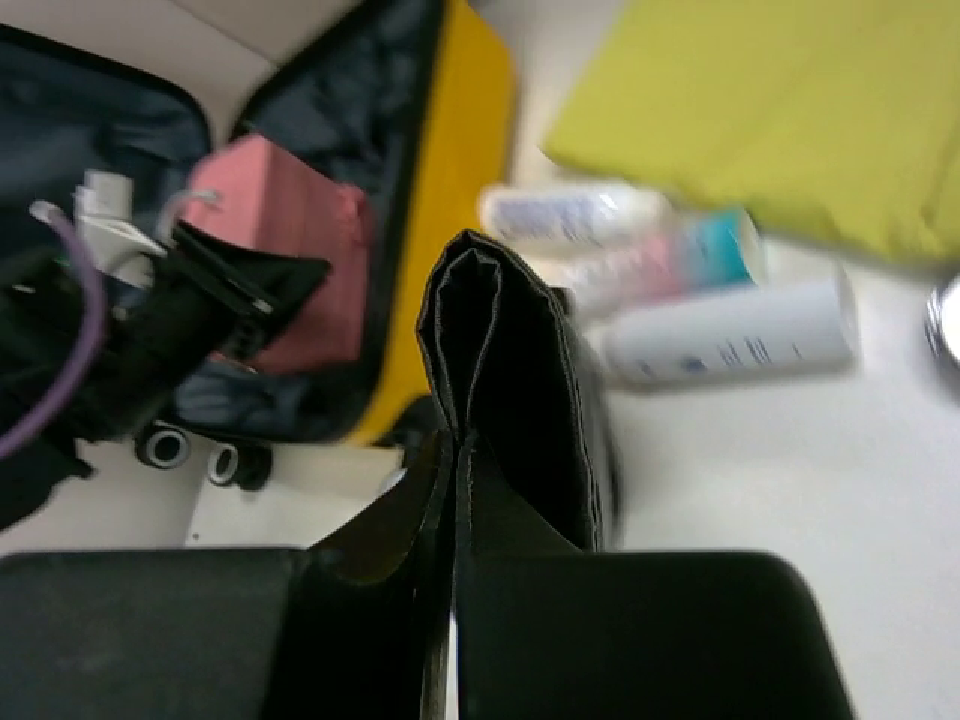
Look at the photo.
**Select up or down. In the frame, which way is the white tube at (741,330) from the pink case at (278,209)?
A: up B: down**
B

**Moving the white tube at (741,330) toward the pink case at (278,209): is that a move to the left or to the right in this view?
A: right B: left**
B

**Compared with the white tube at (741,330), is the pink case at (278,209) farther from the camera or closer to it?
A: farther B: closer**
A

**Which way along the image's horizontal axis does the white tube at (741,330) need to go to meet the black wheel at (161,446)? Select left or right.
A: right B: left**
B

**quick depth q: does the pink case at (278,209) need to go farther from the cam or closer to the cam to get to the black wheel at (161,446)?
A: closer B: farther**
B

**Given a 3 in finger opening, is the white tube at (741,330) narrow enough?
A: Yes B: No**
A

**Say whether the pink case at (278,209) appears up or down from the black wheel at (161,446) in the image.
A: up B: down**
A

